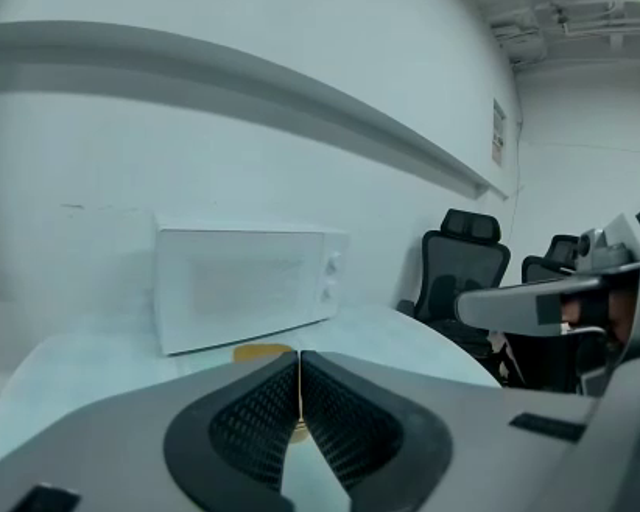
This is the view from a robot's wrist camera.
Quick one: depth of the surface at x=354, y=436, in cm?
7 centimeters
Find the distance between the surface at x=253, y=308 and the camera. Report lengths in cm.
48 centimeters
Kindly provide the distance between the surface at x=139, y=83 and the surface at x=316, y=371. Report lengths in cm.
88 centimeters
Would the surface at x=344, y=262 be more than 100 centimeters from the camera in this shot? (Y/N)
N
